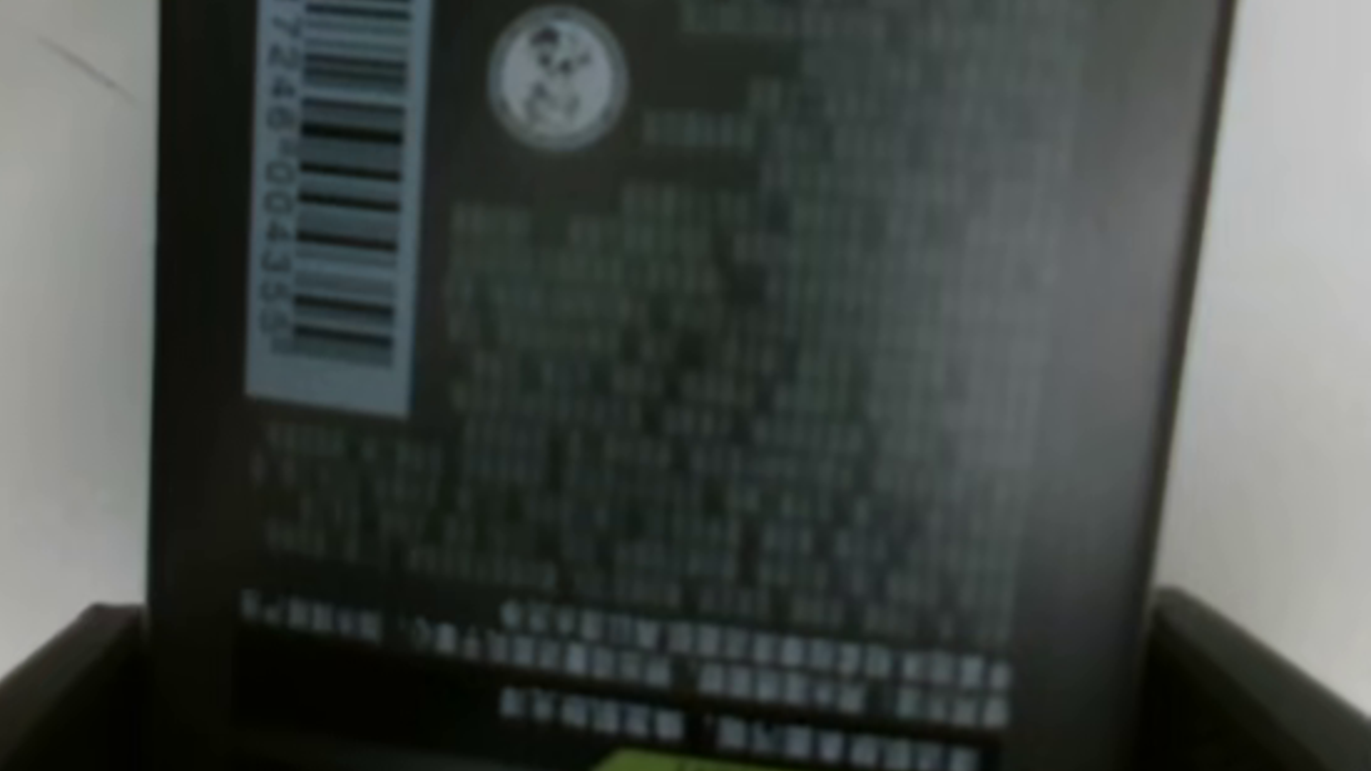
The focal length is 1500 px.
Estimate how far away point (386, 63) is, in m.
0.09
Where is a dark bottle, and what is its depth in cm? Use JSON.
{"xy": [687, 299], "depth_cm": 9.2}
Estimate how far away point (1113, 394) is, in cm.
9.1
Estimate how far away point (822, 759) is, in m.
0.10
